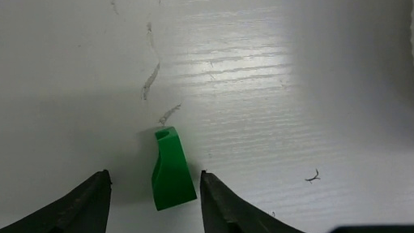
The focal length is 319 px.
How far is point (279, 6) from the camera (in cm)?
14.0
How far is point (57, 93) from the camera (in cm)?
14.0
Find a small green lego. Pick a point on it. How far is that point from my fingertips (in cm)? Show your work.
Where the fingertips would meet: at (153, 179), depth ≈ 14.9 cm
Small green lego: at (172, 172), depth ≈ 13.9 cm
Forward = object depth - fingertip depth = 13.9 - 14.9 = -1.0 cm
Right of the fingertips ≈ 0.8 cm
Down from the fingertips ≈ -0.4 cm
Straight-line distance = √(forward² + right² + down²) = √((-1.0)² + 0.8² + (-0.4)²) = 1.3 cm
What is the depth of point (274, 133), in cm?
15.5
